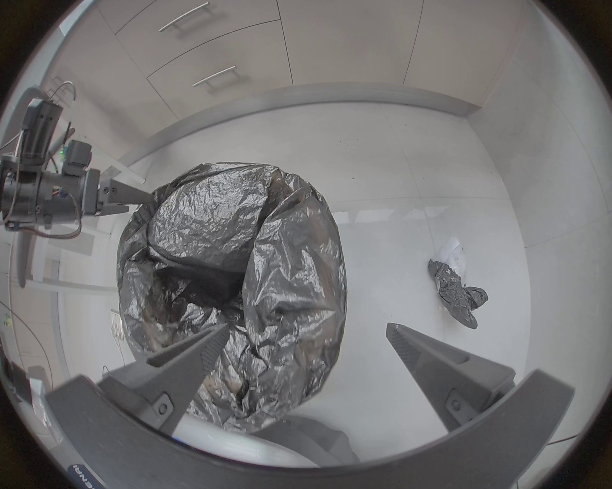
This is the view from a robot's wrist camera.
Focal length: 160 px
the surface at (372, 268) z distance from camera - 36.9 centimeters
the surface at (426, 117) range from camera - 46.9 centimeters
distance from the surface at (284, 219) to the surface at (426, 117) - 77.8 centimeters
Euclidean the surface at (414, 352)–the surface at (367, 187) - 42.6 centimeters
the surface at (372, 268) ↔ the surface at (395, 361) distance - 23.5 centimeters
